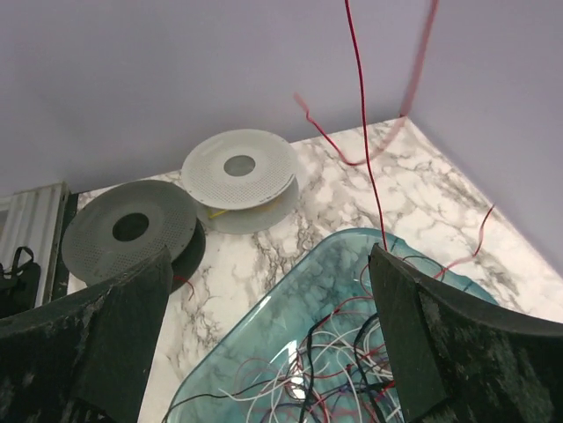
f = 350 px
What's the as-the-crow-flies distance from the surface at [487, 103] to the white spool at [239, 167]? I need it in centimetres. Round it. Don't use digits.
forty-two centimetres
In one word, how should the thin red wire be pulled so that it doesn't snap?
Gently
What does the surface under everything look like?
White marble with dark veins
Guess how far the surface at [418, 408] is from the lens. I need it in centimetres. Round it. Don't use digits.
ten centimetres
Which has the larger depth value, the white spool at [239, 167] or the surface at [242, 398]?
the white spool at [239, 167]
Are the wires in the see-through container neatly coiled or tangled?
They are lying loose in a tangled heap.
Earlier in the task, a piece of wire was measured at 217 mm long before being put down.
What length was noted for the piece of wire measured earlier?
217 mm
